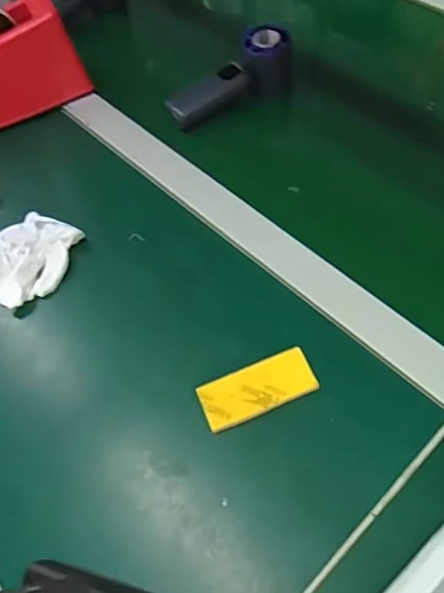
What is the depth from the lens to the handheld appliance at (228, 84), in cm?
57.5
